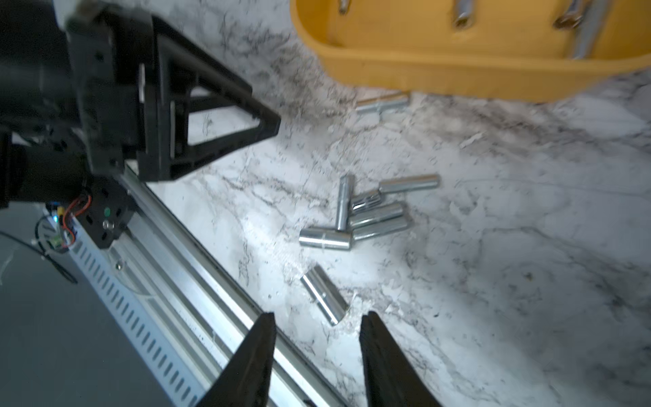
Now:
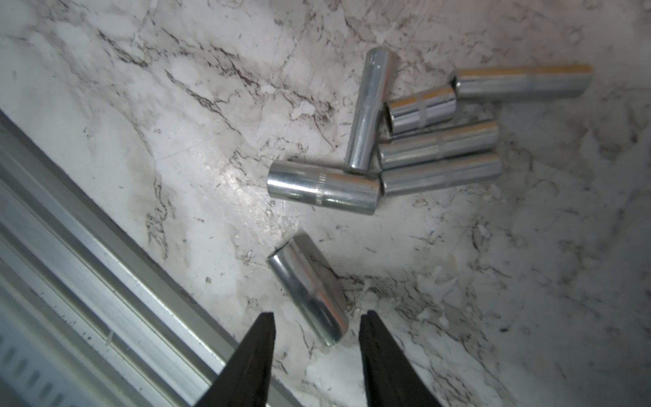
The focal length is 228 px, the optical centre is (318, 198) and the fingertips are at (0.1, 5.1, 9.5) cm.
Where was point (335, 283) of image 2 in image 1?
[338, 293]
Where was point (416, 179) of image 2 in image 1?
[368, 232]
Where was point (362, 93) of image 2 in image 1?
[339, 195]
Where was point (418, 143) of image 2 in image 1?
[367, 215]
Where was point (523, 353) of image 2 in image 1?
[451, 330]
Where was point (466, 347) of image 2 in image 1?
[417, 328]
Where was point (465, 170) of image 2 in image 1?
[390, 226]
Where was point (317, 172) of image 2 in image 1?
[322, 232]
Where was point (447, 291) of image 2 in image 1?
[399, 293]
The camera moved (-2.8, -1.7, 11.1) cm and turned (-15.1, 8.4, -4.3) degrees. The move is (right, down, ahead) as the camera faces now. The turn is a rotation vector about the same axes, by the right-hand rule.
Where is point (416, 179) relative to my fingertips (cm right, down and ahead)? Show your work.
In image 1: (368, 232)
Lens distortion: small
Corrected for the turn = (368, 232) rotated by (15.1, -8.4, 4.3) degrees = (333, 174)
Parallax in x = 333 − 416 = -83 px
Pixels from centre = 333 − 318 = 15 px
Depth = (focal length × move right − pixels from centre × move ahead) ÷ parallax = (228 × (-2.8) − 15 × 11.1) ÷ (-83) = (-638.4 − 166.5) ÷ (-83) = -804.9 ÷ (-83) = 9.7 cm
Right of the camera = (x − centre x) × depth ÷ focal length = (416 − 318) × 9.7 ÷ 228 = 4.2 cm
Down from the camera = (y − centre y) × depth ÷ focal length = (179 − 198) × 9.7 ÷ 228 = -0.8 cm
From the fingertips = (right, down, depth) − fingertips = (4.2, -0.8, 9.7) − (0.1, 5.1, 9.5) = (4.1, -5.9, 0.2) cm
Between the fingers? no
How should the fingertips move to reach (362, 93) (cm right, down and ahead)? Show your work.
In image 1: (339, 195)
Lens distortion: small
Corrected for the turn = (339, 195) rotated by (15.1, -8.4, 4.3) degrees = (308, 134)
Parallax in x = 308 − 362 = -54 px
Pixels from centre = 308 − 318 = -10 px
Depth = (focal length × move right − pixels from centre × move ahead) ÷ parallax = (228 × (-2.8) − (-10) × 11.1) ÷ (-54) = (-638.4 − (-111)) ÷ (-54) = -527.4 ÷ (-54) = 9.8 cm
Right of the camera ≈ 1.9 cm
Down from the camera ≈ -4.2 cm
From the fingertips = (right, down, depth) − fingertips = (1.9, -4.2, 9.8) − (0.1, 5.1, 9.5) = (1.8, -9.3, 0.3) cm
Between the fingers? no
